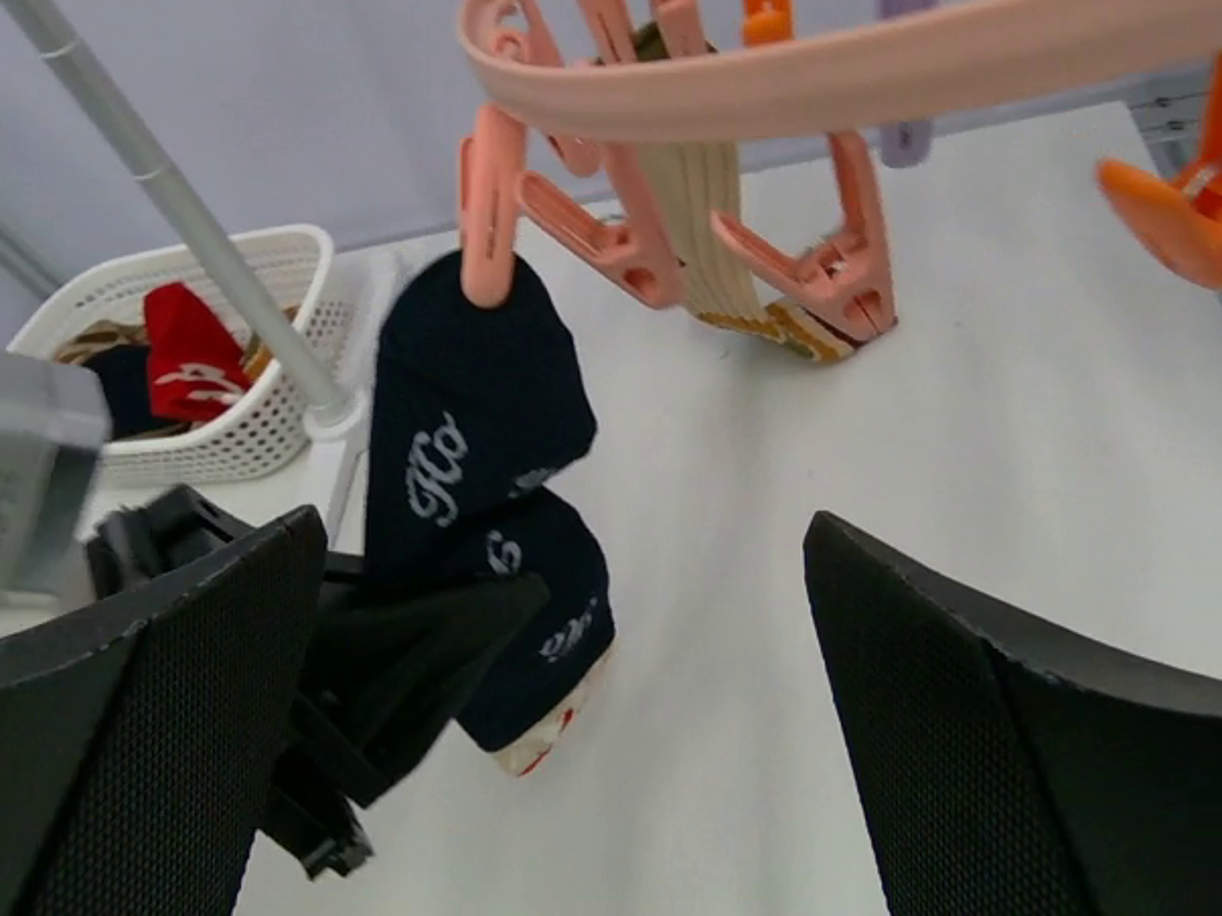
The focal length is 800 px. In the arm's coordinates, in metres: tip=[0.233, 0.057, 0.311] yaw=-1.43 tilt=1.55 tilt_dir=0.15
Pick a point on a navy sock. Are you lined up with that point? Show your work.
Navy sock: at (463, 430)
Where the gripper would land if lowered vertically: (789, 845)
Error right in the picture ≈ -0.050 m
Error up in the picture ≈ 0.070 m
Picture right, in the arm's axes = (cos(yaw), sin(yaw)) = (cos(-1.43), sin(-1.43)) = (0.140, -0.990)
Picture up, in the arm's axes = (-sin(yaw), cos(yaw)) = (0.990, 0.140)
Move = error right × picture right + error up × picture up = -0.050 × (0.140, -0.990) + 0.070 × (0.990, 0.140) = (0.062, 0.059) m
Target = tip + move = (0.233, 0.057) + (0.062, 0.059) = (0.295, 0.116) m
Distance to move = √(0.062² + 0.059²) = 0.086 m
Lined up (within 0.02 m)? 0.086 ≥ 0.02, so no
